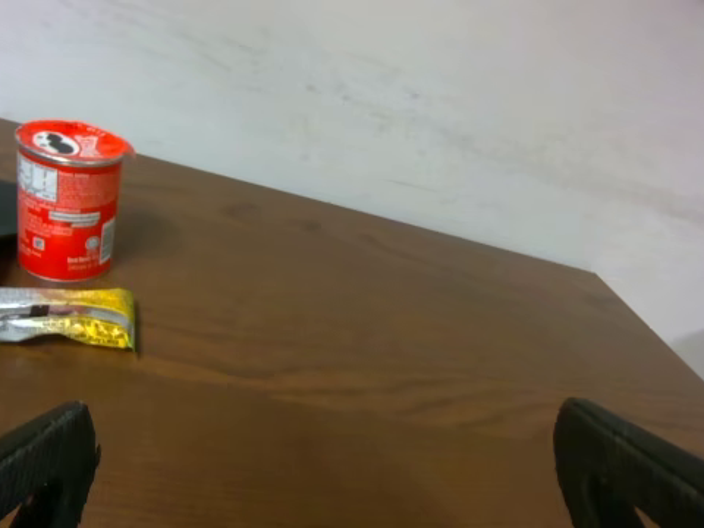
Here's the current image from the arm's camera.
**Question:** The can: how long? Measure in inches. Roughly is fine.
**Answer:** 5 inches

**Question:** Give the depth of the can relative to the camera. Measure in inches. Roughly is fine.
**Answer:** 13 inches

